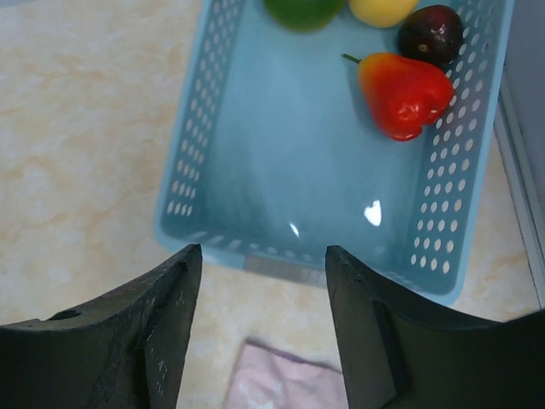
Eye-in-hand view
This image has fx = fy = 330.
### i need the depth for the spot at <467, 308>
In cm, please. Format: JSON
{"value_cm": 30.0}

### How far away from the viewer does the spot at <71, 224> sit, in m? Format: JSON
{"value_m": 0.298}

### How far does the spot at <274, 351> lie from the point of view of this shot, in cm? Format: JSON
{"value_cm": 29.3}

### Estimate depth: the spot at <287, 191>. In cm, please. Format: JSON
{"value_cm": 30.1}

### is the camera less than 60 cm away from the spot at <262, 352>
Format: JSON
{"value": true}

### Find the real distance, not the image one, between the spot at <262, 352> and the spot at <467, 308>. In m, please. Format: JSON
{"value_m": 0.189}

